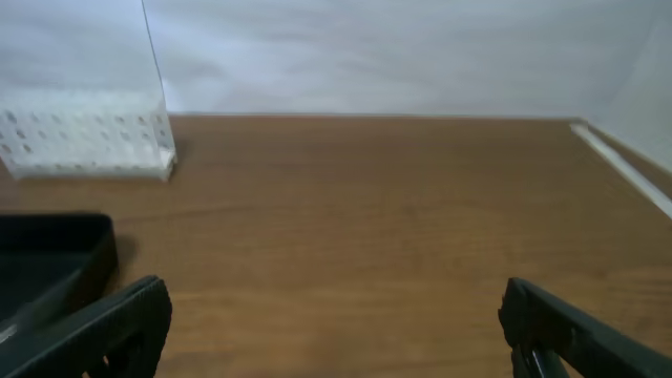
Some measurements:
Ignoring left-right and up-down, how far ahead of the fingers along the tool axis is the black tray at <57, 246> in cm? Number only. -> 14
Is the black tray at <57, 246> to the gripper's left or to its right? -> left
